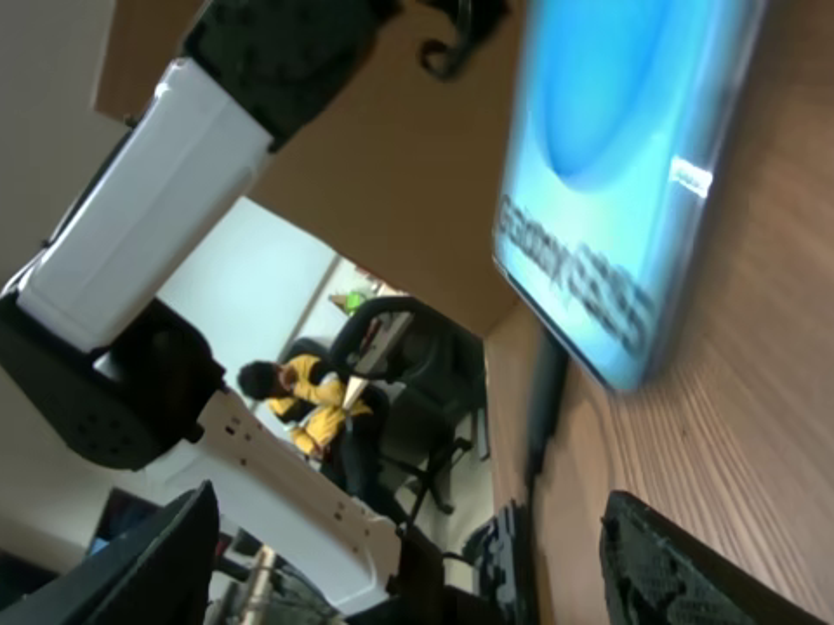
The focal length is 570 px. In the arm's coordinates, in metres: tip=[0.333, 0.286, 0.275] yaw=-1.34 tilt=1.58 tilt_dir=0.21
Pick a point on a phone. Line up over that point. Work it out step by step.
Phone: pixel (621, 209)
Where the gripper would land: right of the picture
Offset right in the picture ≈ 0.059 m (measured parallel to the ground, though from here the point appears left of the landing spot)
Offset up in the picture ≈ 0.003 m
Picture right, in the arm's axes = (cos(yaw), sin(yaw)) = (cos(-1.34), sin(-1.34)) = (0.229, -0.973)
Picture up, in the arm's axes = (-sin(yaw), cos(yaw)) = (0.973, 0.229)
Move = offset right × picture right + offset up × picture up = 0.059 × (0.229, -0.973) + 0.003 × (0.973, 0.229) = (0.016, -0.057) m
Goal = tip + move = (0.333, 0.286) + (0.016, -0.057) = (0.349, 0.229) m
Length of the move = √(0.016² + (-0.057)²) = 0.059 m
Lined up before the move (within 0.02 m)? 0.059 ≥ 0.02, so no
